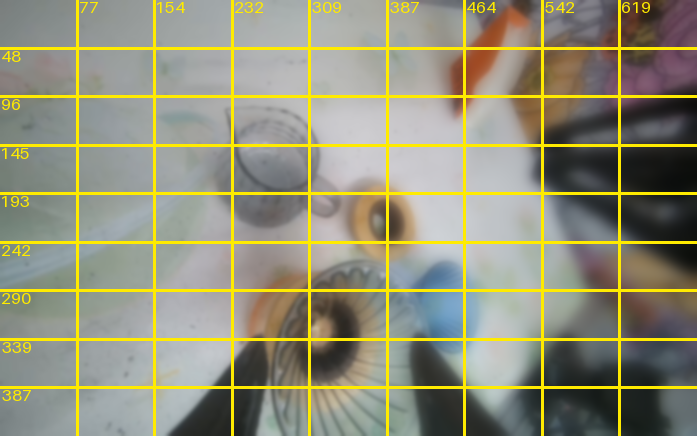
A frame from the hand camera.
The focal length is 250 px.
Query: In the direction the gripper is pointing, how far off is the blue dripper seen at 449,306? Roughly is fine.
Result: 174 millimetres.
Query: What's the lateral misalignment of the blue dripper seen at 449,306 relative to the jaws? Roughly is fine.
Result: 148 millimetres right.
